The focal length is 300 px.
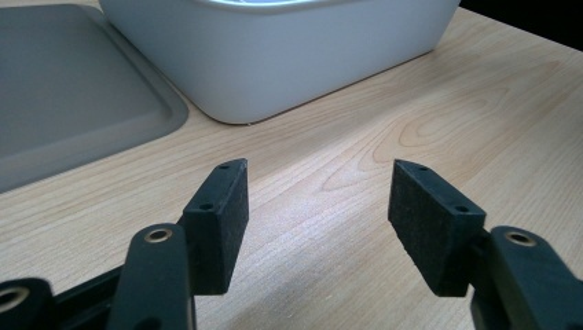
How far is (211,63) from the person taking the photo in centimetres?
16.6

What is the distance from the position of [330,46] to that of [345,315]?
0.534 feet

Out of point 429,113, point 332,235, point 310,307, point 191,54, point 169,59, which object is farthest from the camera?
point 429,113

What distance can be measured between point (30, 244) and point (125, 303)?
0.115 metres

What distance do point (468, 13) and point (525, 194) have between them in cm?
41.4

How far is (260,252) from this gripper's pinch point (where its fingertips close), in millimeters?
47

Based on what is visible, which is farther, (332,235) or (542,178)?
(542,178)

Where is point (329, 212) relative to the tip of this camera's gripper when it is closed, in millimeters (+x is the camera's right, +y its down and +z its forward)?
(10, 18, 45)

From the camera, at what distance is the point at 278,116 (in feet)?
0.697

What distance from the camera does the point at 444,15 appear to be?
293mm

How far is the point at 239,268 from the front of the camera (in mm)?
130

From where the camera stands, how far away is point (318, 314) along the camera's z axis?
121 millimetres

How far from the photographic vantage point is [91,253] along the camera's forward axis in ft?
0.415

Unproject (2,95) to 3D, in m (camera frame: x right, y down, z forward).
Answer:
(-0.181, -0.044, 0.185)

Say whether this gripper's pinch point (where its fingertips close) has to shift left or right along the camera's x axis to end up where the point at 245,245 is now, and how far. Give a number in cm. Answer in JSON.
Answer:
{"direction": "left", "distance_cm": 3.1}

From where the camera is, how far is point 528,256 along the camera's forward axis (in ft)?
0.190

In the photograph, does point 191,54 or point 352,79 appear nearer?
point 191,54

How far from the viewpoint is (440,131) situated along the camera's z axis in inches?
8.91

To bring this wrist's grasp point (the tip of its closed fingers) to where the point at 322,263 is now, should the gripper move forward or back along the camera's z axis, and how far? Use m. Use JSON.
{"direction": "forward", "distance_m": 0.024}

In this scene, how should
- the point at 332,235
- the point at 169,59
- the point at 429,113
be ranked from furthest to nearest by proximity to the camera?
the point at 429,113, the point at 169,59, the point at 332,235

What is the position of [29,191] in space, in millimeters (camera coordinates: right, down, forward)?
(-127, 13, 143)

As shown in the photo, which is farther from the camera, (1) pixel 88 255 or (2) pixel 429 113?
(2) pixel 429 113

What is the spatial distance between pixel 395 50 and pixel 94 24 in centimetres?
27.4

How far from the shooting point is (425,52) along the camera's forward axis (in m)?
0.322

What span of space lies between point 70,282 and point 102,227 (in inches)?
1.01

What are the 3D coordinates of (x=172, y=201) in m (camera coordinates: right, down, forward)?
(-0.060, 0.018, 0.151)

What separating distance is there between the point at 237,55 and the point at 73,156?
105 mm
